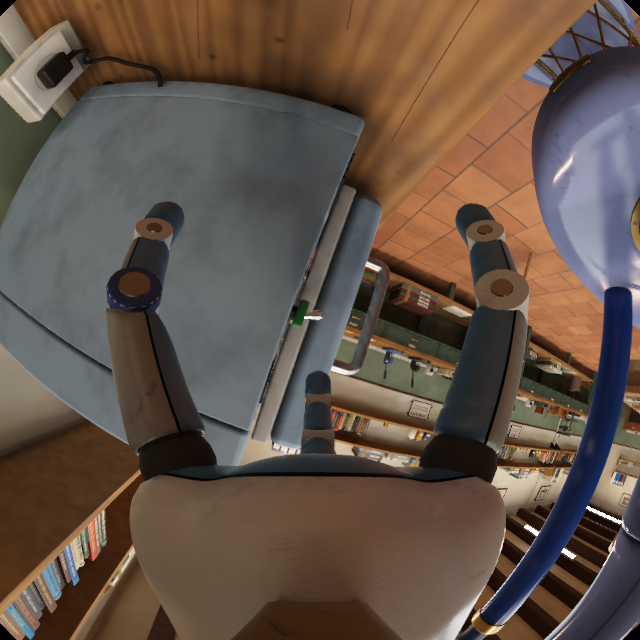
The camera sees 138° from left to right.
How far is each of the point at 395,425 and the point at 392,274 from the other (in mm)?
1807

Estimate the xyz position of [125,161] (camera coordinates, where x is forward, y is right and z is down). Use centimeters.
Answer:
(18.0, -19.3, -15.7)

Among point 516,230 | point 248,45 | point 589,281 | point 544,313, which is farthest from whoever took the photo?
point 544,313

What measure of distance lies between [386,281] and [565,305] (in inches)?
106.45

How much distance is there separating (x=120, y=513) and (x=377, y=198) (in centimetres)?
122.7

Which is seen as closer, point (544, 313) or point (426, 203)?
point (426, 203)

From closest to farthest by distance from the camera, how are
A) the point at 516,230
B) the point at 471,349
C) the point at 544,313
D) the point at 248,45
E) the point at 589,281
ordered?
the point at 471,349 < the point at 248,45 < the point at 589,281 < the point at 516,230 < the point at 544,313

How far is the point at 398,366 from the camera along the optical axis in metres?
3.02

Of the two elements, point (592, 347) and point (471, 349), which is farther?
point (592, 347)

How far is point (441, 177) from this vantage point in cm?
123.5

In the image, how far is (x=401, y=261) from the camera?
2.56 metres

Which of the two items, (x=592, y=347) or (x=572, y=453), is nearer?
(x=592, y=347)

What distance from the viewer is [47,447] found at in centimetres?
36.1

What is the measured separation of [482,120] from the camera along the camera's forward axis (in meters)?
0.76

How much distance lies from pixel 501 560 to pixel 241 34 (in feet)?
15.03

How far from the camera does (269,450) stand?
2.75 meters

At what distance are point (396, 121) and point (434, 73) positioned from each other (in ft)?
0.26

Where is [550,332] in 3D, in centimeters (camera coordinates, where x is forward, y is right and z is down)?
(254.2, 299.7, 16.3)

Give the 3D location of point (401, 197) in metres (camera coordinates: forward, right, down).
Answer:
(0.353, 0.121, -0.182)

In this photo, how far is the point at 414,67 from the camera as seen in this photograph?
146 mm

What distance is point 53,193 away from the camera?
16.4cm

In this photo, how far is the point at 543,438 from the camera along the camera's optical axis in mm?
3350

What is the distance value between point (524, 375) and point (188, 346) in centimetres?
468.8
